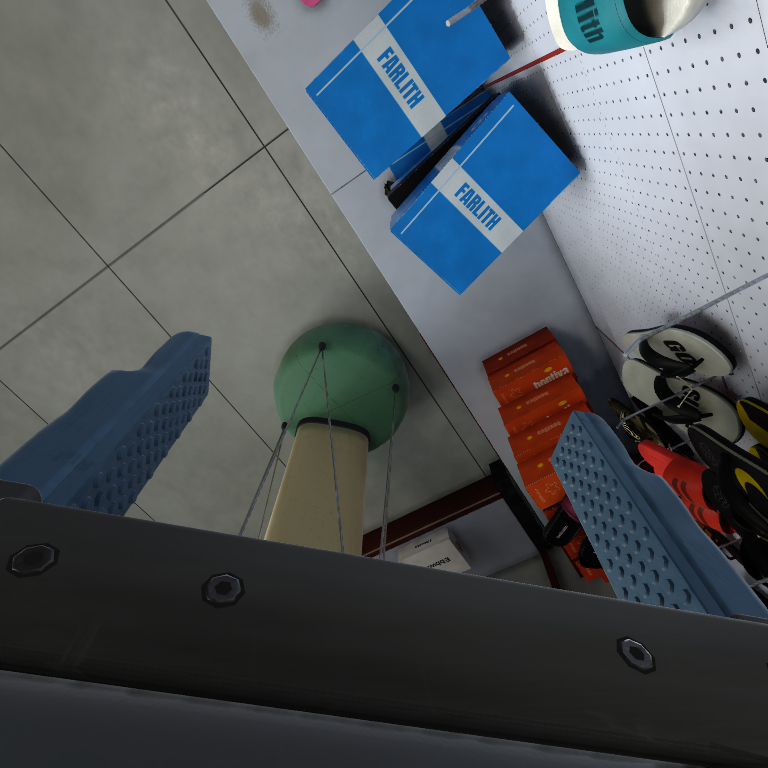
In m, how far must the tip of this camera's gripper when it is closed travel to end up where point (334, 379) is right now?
1.663

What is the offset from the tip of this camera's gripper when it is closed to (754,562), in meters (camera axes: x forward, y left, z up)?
(0.522, -0.506, -0.240)

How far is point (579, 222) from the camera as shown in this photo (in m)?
1.237

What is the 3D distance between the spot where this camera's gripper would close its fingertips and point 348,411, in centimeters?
172.2

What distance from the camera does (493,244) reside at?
1.029 m

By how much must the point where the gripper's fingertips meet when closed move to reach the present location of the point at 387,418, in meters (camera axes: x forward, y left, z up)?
(1.726, -0.011, -0.127)

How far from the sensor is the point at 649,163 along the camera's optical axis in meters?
0.708

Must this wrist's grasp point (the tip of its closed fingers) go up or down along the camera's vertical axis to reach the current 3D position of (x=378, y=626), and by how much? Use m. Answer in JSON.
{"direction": "down", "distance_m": 0.022}

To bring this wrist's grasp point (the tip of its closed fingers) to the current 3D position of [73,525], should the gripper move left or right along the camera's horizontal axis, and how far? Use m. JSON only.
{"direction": "left", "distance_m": 0.040}

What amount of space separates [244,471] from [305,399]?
65.4cm

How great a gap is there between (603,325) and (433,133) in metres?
0.823

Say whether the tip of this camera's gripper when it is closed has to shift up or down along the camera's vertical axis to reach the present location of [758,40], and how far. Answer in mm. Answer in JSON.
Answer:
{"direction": "up", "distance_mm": 290}

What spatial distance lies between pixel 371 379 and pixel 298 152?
0.817 meters

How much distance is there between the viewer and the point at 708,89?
499mm

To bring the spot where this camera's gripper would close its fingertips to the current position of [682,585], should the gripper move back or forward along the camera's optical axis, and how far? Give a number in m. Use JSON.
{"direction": "back", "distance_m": 0.057}

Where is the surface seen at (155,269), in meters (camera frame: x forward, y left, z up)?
(1.849, 0.860, 0.431)

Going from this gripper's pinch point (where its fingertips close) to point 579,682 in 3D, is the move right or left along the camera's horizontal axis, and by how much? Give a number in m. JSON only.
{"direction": "right", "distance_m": 0.020}

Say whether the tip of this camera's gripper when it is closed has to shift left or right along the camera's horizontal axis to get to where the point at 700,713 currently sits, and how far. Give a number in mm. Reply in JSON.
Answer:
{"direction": "right", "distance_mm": 33}

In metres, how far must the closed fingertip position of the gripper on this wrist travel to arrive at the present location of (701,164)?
0.630

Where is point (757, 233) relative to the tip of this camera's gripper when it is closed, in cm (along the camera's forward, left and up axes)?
(39.8, -41.7, 17.4)
